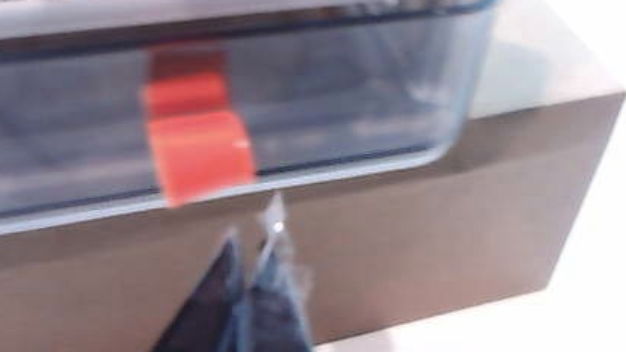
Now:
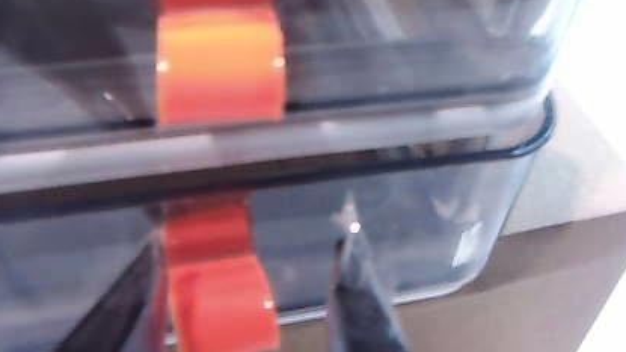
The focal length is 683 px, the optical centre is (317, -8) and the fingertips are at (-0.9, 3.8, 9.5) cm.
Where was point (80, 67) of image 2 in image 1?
out of view
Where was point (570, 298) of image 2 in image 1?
[552, 184]
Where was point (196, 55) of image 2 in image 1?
out of view
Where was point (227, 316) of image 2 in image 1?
[199, 146]
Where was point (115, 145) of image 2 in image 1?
out of view
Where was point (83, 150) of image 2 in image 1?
out of view
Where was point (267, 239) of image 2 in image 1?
[244, 100]
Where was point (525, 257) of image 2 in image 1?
[500, 139]
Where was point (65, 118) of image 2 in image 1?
out of view
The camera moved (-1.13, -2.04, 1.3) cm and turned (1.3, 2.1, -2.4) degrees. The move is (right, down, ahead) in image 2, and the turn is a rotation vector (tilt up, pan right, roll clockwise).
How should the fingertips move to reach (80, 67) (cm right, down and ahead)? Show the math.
In image 1: out of view, so can't triangulate
Estimated depth: about 9.9 cm
Right of the camera = (x - centre x) * depth / focal length = (80 - 317) * 9.9 / 683 = -3.4 cm
Down from the camera = (y - centre y) * depth / focal length = (67 - (-8)) * 9.9 / 683 = 1.1 cm
From the fingertips = (right, down, depth) - fingertips = (-3.4, 1.1, 9.9) - (-0.9, 3.8, 9.5) = (-2.5, -2.7, 0.4) cm
Between the fingers? no
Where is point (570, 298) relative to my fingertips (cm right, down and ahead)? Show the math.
In image 1: (552, 184)
Lens distortion: small
Without the rotation = (552, 184) rotated by (-1.3, -2.1, 2.4) degrees = (517, 208)
Shift in y = 208 - 298 = -90 px
Pixels from centre = 208 - (-8) = 216 px
Depth = (focal length * move down - pixels from centre * move ahead) / shift = (683 * (-2.04) - 216 * 1.3) / (-90) = (-1393.32 - 280.8) / (-90) = -1674.12 / (-90) = 18.6 cm
Right of the camera: about 6.8 cm
Down from the camera: about 8.2 cm
From the fingertips = (right, down, depth) - fingertips = (6.8, 8.2, 18.6) - (-0.9, 3.8, 9.5) = (7.7, 4.4, 9.1) cm
Between the fingers? no
